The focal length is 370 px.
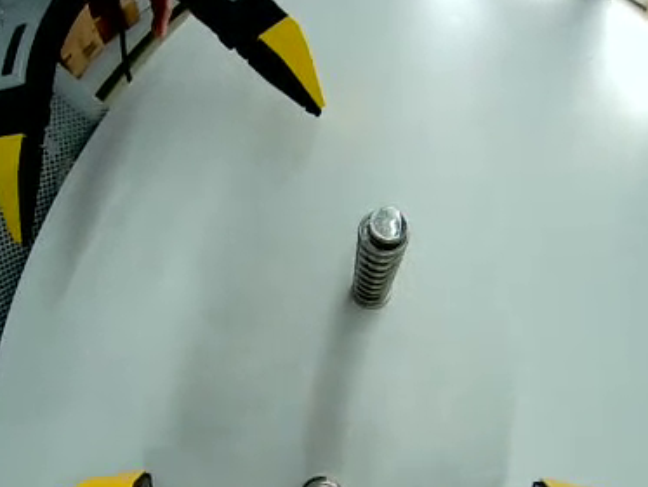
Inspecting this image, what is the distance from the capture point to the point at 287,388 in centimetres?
14.3

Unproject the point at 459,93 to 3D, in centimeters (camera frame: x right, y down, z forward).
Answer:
(8.9, -10.4, 22.3)

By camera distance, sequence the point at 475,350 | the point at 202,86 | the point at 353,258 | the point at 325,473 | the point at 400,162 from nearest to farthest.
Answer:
the point at 325,473 < the point at 475,350 < the point at 353,258 < the point at 400,162 < the point at 202,86

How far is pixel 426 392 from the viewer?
0.464ft

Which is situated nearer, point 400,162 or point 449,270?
point 449,270

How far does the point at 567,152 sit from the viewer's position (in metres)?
0.203

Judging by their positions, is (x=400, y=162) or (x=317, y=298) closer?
(x=317, y=298)

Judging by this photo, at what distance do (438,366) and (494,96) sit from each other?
18.8 cm

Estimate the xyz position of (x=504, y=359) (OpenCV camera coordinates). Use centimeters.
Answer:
(8.2, 5.0, 14.6)

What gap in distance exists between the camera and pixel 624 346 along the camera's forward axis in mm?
145

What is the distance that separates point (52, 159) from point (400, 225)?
0.818 ft

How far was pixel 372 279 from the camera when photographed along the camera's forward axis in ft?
0.443

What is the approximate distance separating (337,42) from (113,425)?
0.920 feet

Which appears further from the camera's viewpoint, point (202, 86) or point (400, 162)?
point (202, 86)

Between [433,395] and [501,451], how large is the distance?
0.042 m

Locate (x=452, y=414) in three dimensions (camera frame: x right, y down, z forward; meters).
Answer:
(0.055, 0.071, 0.136)

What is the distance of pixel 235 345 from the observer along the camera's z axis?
15.2 centimetres

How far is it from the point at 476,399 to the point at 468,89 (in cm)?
19.7

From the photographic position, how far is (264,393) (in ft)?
0.467

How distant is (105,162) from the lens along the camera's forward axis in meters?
0.204

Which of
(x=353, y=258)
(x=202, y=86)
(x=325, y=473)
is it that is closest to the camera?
(x=325, y=473)

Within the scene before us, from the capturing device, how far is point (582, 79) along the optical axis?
9.71 inches

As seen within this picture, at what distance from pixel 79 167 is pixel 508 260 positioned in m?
0.264
